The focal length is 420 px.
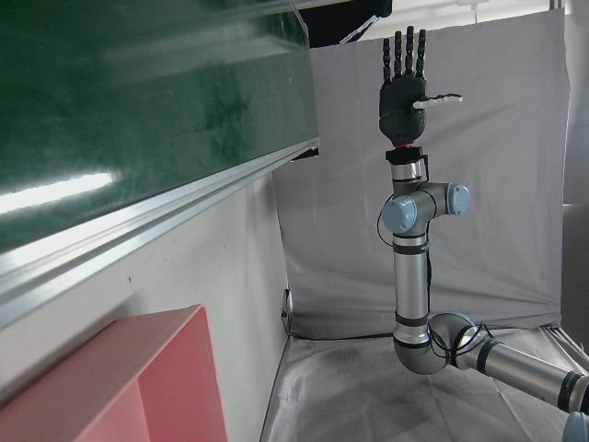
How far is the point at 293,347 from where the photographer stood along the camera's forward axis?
1.401 metres

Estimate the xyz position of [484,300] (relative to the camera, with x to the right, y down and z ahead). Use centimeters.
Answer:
(64.3, 27.2, 144.7)

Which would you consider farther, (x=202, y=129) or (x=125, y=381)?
(x=125, y=381)

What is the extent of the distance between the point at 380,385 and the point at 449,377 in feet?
0.653

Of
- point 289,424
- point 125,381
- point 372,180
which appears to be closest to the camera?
point 125,381

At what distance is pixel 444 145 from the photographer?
1.343 meters

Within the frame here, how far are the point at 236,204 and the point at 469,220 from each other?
80.6 cm

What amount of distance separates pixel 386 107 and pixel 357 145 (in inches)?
13.34

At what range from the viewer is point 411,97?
1.005 metres

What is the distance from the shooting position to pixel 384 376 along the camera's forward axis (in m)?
1.255

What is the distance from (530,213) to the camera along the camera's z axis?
4.466 feet

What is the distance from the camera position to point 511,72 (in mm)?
1268

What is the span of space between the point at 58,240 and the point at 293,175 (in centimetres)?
131.0

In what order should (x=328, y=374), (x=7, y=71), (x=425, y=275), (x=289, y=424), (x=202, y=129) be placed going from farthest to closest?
(x=328, y=374)
(x=289, y=424)
(x=425, y=275)
(x=202, y=129)
(x=7, y=71)

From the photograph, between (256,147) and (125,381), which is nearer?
(125,381)

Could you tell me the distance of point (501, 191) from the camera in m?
1.356

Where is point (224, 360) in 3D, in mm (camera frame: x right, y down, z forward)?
(-140, 274, 832)

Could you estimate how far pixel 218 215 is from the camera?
2.888 ft

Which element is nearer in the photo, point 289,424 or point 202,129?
point 202,129

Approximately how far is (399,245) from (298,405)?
1.740 ft

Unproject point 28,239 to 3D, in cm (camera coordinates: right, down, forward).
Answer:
(-7.5, 0.5, 11.9)

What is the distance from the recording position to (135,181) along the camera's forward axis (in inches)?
7.06

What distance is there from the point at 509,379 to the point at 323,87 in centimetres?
95.7
